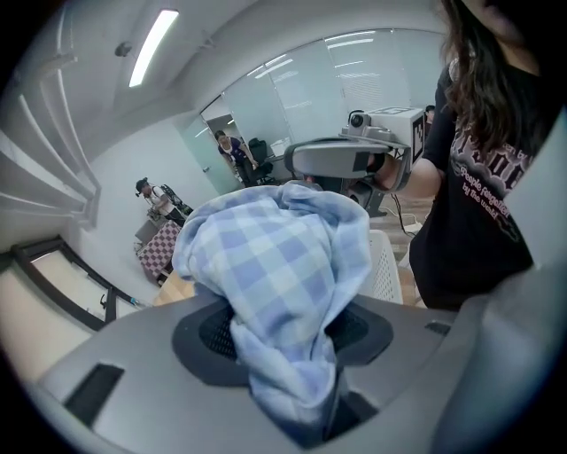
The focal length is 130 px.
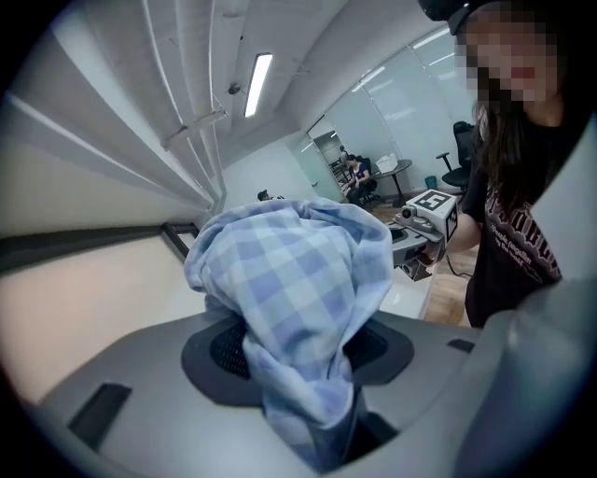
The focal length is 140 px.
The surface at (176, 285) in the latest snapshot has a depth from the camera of seventy-eight centimetres.
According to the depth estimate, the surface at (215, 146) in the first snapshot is two hundred ninety-one centimetres from the camera.
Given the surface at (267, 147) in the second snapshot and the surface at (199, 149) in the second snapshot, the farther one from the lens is the surface at (267, 147) in the second snapshot.
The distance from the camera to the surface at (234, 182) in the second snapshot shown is two hundred eighty-six centimetres.
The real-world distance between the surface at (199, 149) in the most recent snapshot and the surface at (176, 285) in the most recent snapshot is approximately three hundred ten centimetres.
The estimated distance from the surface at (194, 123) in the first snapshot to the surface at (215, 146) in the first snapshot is seventy-eight centimetres.
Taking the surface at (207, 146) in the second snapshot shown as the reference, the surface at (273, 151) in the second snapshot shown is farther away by two hundred twenty-one centimetres.
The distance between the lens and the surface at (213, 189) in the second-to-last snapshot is two hundred ninety-nine centimetres.
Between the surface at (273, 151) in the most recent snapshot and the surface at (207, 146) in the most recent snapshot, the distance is two hundred sixty centimetres.
